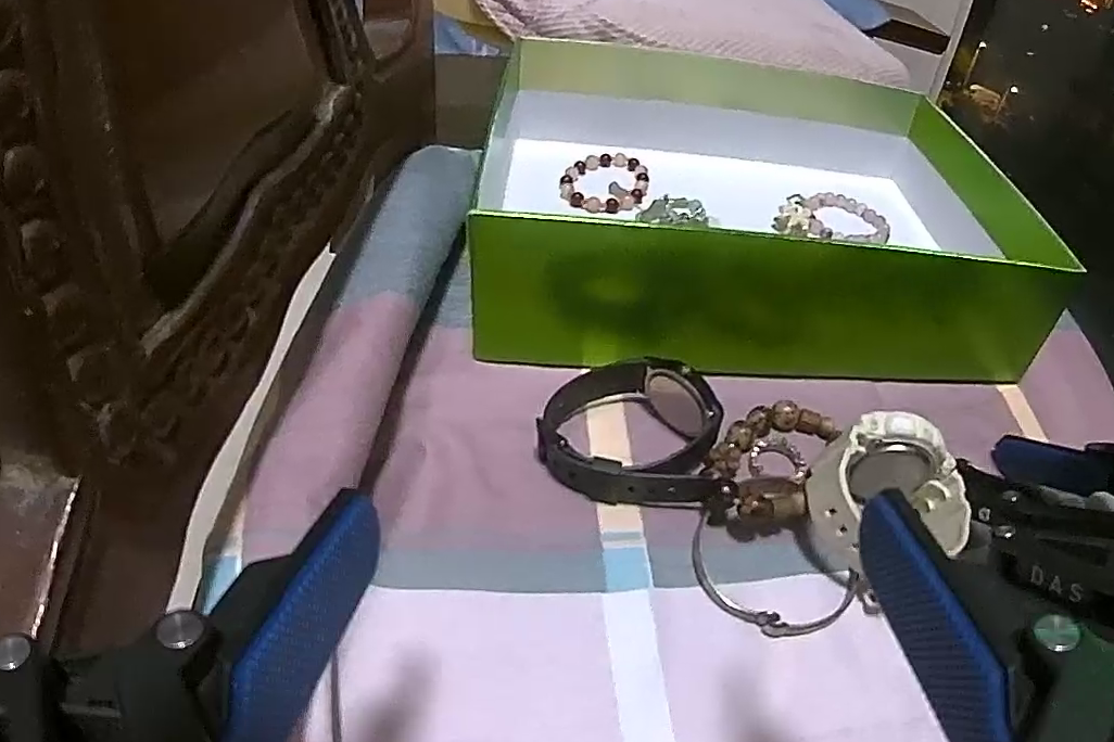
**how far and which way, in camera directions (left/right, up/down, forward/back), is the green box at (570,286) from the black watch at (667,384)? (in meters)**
left: 0.036, up: 0.036, back: 0.003

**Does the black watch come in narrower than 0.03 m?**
nope

